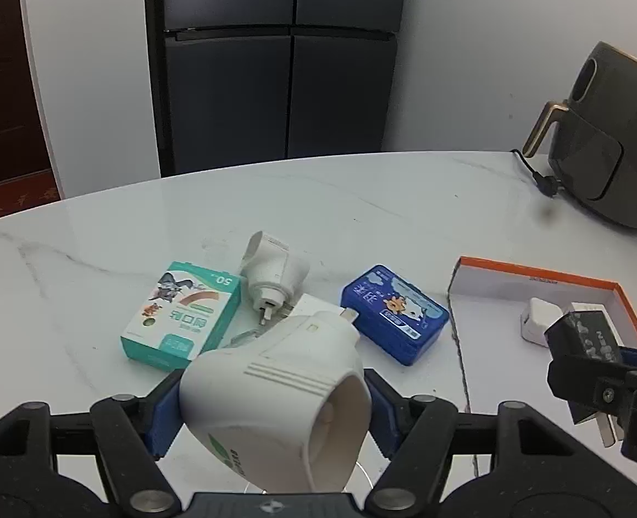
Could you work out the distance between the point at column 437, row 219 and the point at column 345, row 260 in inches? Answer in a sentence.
The actual distance between the point at column 437, row 219 and the point at column 345, row 260 is close to 6.5 in.
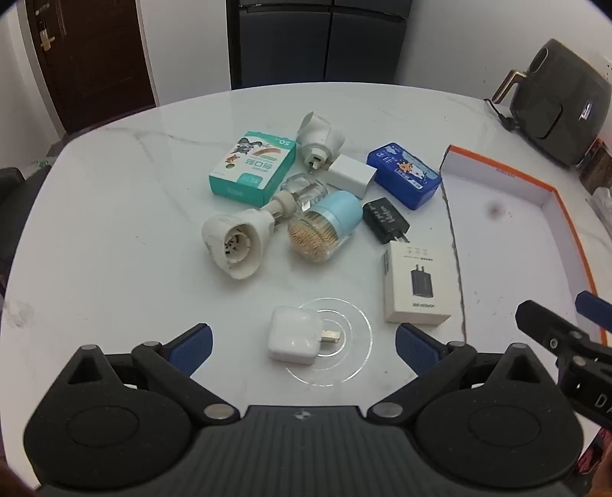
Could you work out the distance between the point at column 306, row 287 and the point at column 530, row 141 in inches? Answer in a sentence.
The actual distance between the point at column 306, row 287 and the point at column 530, row 141 is close to 28.2 in.
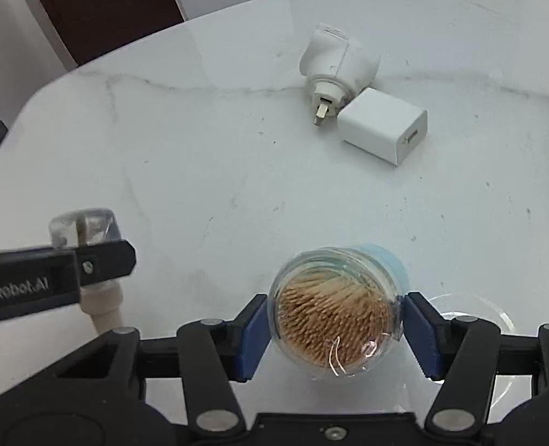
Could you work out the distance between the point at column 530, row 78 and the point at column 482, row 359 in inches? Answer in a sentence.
The actual distance between the point at column 530, row 78 and the point at column 482, row 359 is close to 12.0 in.
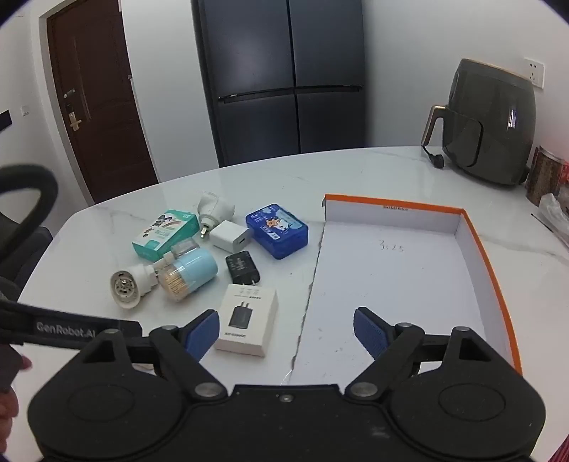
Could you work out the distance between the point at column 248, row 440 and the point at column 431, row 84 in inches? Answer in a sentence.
The actual distance between the point at column 248, row 440 and the point at column 431, row 84 is close to 48.4 in.
